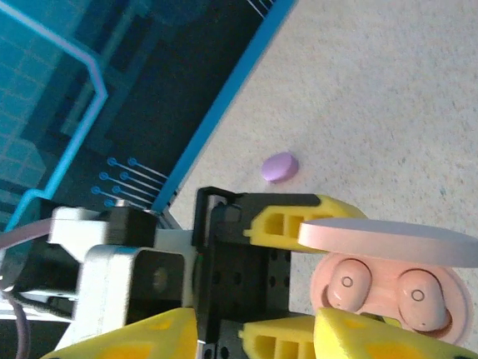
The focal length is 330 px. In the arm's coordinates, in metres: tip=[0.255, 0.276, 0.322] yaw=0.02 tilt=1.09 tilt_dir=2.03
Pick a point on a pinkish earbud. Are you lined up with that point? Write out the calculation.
Pinkish earbud: at (350, 285)
Spot straight below the gripper: (460, 352)
Error right in the picture: about 0.009 m (as if seen from straight overhead; perspective puts the point's pixel left of the landing spot)
Error up in the picture: about 0.018 m
Picture right, in the arm's axes = (cos(yaw), sin(yaw)) = (cos(0.02), sin(0.02)) = (1.000, 0.020)
Picture up, in the arm's axes = (-sin(yaw), cos(yaw)) = (-0.020, 1.000)
Move = error right * picture right + error up * picture up = 0.009 * (1.000, 0.020) + 0.018 * (-0.020, 1.000) = (0.009, 0.018) m
New position = tip + move = (0.255, 0.276) + (0.009, 0.018) = (0.264, 0.294) m
Length of the move = sqrt(0.009^2 + 0.018^2) = 0.02012 m
Lined up (within 0.02 m)? 0.02012 >= 0.02, so no
